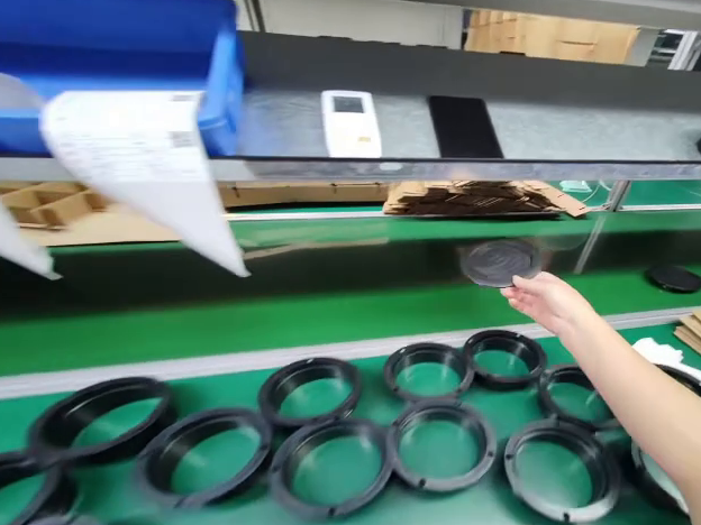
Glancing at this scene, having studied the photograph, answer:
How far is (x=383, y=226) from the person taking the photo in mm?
1258

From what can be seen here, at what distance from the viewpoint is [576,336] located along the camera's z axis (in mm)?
349

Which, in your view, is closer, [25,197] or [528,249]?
[528,249]

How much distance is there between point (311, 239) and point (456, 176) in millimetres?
978

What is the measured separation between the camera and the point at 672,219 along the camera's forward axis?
1.184m

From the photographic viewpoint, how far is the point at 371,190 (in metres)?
1.157

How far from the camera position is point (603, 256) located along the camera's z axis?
1.252m

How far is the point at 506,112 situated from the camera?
44.7cm

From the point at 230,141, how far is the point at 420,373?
42.4 centimetres

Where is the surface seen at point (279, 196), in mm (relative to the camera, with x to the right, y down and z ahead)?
(-186, -247, 1142)

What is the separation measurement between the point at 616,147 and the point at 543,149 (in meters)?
0.110

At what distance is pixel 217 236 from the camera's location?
1.129 feet

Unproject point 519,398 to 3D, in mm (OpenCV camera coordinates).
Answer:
(245, 271, 477)

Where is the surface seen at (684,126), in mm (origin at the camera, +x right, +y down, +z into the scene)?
(486, -274, 437)

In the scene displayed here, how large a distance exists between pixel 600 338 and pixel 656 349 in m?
0.314

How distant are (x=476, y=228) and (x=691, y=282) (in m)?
0.694

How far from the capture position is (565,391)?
44.0cm

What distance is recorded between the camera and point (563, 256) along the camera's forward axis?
154.3 centimetres

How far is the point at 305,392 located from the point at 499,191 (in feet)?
2.809
